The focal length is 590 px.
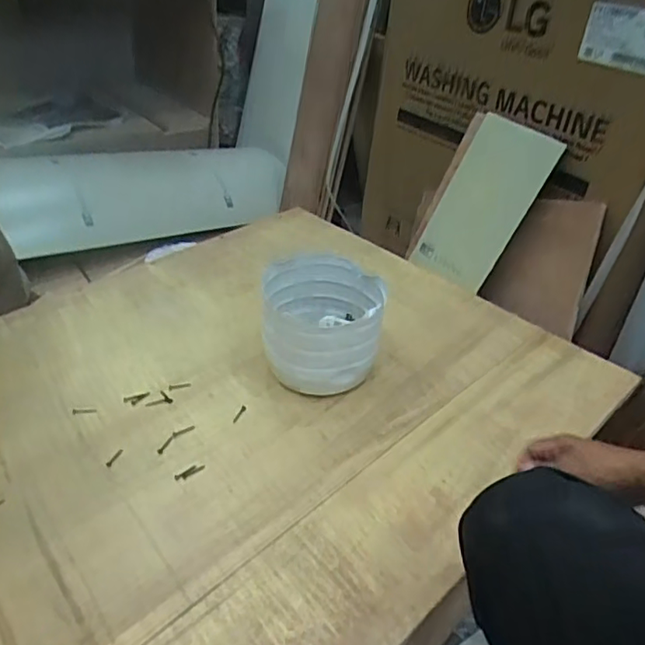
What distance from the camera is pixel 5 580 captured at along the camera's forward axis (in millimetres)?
605

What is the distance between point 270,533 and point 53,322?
539 millimetres

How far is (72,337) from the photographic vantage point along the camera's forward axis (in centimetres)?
94.0

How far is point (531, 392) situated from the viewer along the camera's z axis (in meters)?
0.864

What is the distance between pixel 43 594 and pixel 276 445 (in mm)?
305

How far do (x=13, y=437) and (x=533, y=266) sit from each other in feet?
2.698

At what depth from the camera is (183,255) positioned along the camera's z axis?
1143 millimetres

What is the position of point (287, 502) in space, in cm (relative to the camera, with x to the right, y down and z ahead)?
(-4.2, 21.4, 70.6)

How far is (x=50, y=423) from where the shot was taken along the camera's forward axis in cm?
79.3

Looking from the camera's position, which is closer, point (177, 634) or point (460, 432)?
point (177, 634)

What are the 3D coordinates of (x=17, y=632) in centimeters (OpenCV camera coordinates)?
(-29.1, 29.6, 56.8)

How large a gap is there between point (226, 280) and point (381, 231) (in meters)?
0.456

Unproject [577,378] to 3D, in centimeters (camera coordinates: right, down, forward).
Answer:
(38.0, 8.4, 88.5)

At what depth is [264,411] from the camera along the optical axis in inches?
32.29

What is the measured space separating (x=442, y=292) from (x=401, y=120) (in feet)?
1.186

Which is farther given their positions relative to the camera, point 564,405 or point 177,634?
point 564,405

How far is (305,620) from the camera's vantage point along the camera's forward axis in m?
0.589

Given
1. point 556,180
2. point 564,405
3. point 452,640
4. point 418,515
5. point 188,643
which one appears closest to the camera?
point 188,643

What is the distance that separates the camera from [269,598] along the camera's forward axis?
605 millimetres

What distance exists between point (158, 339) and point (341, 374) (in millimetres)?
332

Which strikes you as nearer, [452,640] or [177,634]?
[177,634]

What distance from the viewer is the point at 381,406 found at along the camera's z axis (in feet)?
2.723

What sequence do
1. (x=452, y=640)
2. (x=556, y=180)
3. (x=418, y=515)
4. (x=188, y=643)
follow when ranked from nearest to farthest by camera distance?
(x=188, y=643) < (x=418, y=515) < (x=452, y=640) < (x=556, y=180)
